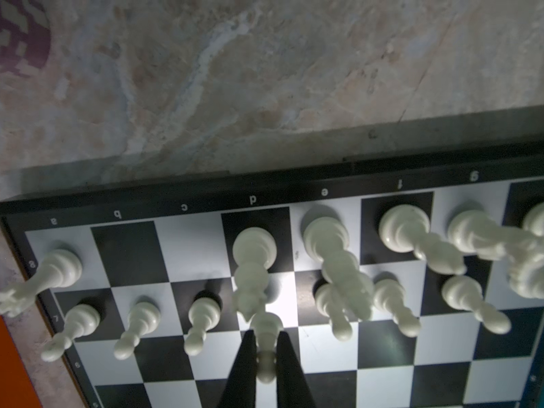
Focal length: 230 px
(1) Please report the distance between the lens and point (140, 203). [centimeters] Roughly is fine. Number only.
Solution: 10
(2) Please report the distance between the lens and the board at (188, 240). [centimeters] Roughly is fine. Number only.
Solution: 11
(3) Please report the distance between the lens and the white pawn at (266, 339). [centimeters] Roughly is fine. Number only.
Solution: 9
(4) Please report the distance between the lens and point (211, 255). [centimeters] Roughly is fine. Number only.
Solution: 11
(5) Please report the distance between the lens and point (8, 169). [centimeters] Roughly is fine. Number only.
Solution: 11
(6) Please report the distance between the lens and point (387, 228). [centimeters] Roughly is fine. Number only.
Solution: 10
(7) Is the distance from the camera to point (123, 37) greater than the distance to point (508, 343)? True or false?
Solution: False
